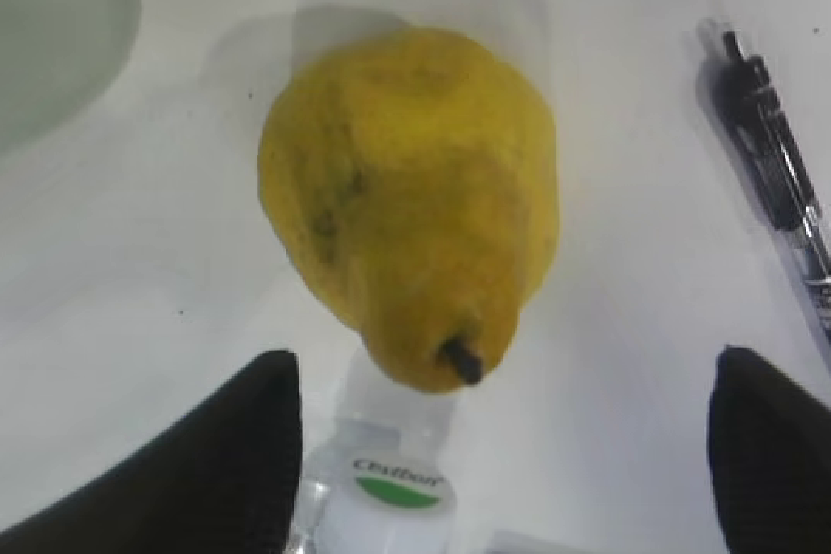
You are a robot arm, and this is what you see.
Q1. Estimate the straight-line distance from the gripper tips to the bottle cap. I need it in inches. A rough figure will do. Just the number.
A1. 3

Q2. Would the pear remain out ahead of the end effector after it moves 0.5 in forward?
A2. Yes

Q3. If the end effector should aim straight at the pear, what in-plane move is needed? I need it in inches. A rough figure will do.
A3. 1 left, then 1 up

